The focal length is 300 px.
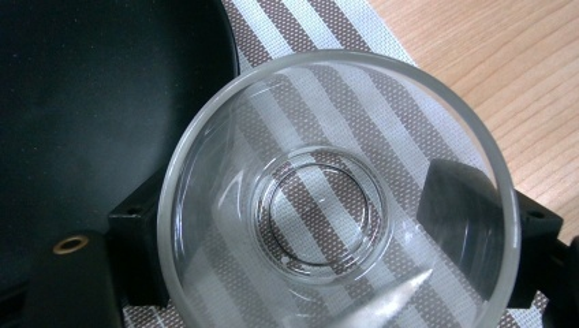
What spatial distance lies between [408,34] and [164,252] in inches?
6.05

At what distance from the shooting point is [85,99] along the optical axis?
0.154 m

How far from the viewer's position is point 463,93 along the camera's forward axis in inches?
5.84

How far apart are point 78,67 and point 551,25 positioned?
247mm

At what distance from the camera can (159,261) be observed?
0.071 metres

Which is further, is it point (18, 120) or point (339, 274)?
point (18, 120)

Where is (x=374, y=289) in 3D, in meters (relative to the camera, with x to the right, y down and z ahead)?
(0.034, 0.050, 0.117)

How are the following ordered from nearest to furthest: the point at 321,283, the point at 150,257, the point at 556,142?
the point at 150,257 → the point at 321,283 → the point at 556,142

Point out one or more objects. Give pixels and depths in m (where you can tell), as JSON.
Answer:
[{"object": "table", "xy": [505, 60], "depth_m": 0.150}, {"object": "striped mat", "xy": [340, 25], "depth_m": 0.157}, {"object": "black plate", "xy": [103, 103], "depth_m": 0.153}, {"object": "clear glass", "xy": [333, 198]}]

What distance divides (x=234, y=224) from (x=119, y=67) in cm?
10.6

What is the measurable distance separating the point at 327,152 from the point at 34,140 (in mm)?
150

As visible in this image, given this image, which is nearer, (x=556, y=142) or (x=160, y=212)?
(x=160, y=212)

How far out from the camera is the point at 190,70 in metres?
0.148

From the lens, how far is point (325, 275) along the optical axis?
0.400ft

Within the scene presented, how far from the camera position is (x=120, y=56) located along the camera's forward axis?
0.513ft

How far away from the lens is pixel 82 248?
0.062 metres

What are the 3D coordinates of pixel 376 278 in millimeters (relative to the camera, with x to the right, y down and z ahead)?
(35, 46, 120)

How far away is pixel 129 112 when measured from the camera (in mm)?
151
